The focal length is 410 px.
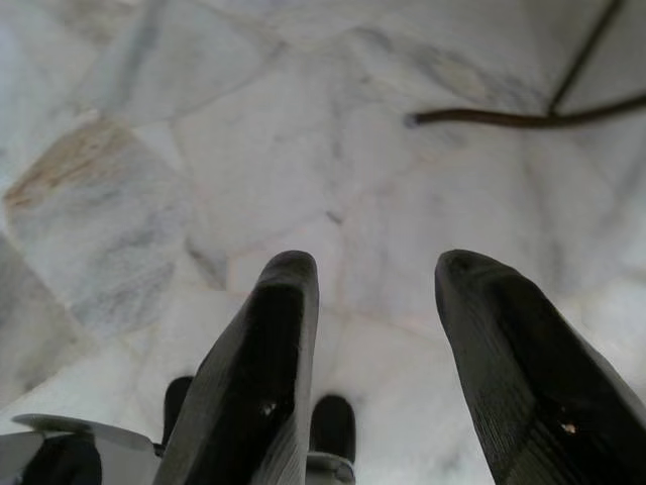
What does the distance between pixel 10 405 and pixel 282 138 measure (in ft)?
2.234

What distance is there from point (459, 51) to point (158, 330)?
804 millimetres

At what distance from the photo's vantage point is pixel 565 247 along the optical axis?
26.80 inches

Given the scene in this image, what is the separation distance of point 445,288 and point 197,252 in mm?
694

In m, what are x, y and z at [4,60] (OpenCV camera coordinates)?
(-0.713, -0.403, 0.909)

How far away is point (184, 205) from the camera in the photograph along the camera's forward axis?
0.770 meters

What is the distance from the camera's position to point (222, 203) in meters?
0.763

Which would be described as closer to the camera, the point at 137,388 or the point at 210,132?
the point at 137,388

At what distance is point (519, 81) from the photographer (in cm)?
82.9

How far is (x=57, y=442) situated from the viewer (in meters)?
0.303

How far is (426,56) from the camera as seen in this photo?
2.731ft

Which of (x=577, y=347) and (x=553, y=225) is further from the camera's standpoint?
(x=553, y=225)

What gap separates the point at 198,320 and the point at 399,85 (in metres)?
0.593

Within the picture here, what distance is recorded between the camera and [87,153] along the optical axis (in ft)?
2.740

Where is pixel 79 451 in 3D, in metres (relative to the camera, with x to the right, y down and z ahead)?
(-0.186, 0.161, 0.309)

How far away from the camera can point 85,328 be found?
727 millimetres

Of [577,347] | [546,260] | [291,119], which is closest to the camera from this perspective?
[577,347]

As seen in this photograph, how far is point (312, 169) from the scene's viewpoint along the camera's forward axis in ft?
2.514

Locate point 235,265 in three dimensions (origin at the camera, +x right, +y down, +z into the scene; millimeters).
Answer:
(-155, 45, 724)

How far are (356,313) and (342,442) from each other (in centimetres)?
19.5

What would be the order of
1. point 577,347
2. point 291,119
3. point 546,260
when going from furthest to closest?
1. point 291,119
2. point 546,260
3. point 577,347

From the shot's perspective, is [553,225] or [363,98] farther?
[363,98]

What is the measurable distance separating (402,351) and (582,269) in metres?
0.325
